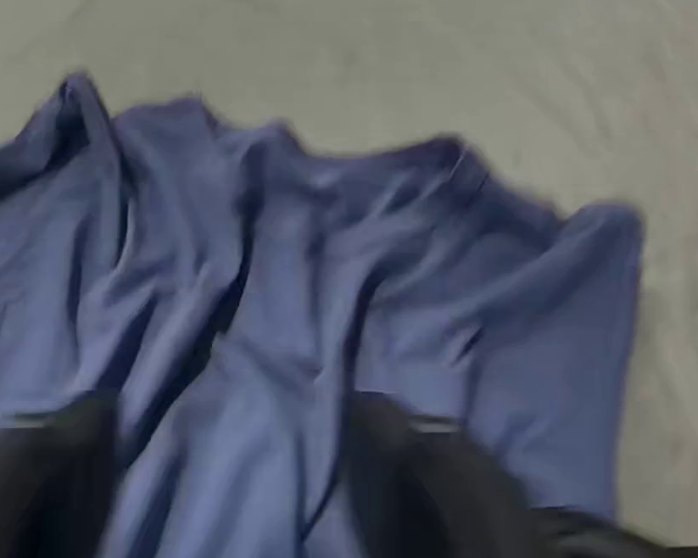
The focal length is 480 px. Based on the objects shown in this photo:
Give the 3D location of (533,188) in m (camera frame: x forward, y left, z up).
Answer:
(0.323, -0.131, 0.057)

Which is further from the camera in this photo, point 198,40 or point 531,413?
point 198,40

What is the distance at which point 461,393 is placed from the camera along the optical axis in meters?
0.227

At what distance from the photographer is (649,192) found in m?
0.351

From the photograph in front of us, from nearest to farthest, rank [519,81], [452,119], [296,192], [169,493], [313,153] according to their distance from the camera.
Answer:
[169,493], [296,192], [313,153], [452,119], [519,81]

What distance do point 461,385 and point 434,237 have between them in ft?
0.265

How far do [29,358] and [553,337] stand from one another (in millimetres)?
261

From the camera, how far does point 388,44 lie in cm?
38.5

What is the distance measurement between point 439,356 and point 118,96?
0.272 m

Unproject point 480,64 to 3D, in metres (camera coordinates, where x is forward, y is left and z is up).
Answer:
(0.395, -0.124, 0.183)

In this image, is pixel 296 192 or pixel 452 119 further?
pixel 452 119

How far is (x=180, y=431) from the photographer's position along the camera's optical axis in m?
0.192

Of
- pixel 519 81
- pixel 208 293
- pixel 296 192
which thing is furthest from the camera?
pixel 519 81

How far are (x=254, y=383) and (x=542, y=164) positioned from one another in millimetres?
259

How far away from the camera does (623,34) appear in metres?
0.513

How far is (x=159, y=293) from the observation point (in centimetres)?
21.8

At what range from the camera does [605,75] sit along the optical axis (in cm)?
43.7

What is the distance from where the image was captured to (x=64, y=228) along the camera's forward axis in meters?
0.220

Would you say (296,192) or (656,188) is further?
(656,188)

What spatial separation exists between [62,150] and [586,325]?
0.319m

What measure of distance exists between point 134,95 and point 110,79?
0.029 meters

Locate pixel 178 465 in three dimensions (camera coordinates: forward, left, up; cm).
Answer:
(18.6, 6.6, -8.0)

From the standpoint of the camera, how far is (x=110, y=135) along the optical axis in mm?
243
